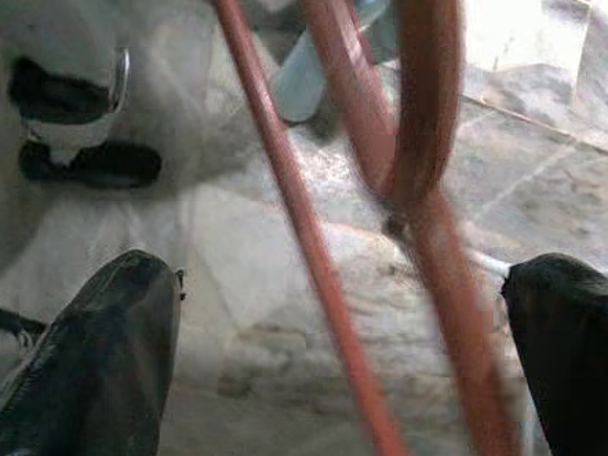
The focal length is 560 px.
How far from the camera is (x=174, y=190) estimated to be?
857 mm

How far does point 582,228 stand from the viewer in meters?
1.05

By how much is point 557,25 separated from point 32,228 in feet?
3.36

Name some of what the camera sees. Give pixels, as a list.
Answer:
- red hanger (417, 117)

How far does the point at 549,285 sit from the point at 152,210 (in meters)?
0.80

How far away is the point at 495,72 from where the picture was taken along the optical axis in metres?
1.06

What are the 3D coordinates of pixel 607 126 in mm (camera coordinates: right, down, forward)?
(596, -199, 1110)

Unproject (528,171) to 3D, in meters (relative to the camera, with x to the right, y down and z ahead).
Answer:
(0.414, -0.103, 1.040)

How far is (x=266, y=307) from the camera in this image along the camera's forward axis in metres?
0.86

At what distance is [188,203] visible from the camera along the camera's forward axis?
2.820 feet

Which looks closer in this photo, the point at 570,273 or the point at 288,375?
the point at 570,273

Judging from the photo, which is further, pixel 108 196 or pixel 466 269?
pixel 108 196

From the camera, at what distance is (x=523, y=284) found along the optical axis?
0.10m

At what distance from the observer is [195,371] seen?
819 mm

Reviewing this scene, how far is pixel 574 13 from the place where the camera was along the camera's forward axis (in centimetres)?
114.2

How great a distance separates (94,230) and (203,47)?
34.1 cm

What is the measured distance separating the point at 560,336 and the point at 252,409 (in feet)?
2.64

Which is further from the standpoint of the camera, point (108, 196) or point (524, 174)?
point (524, 174)
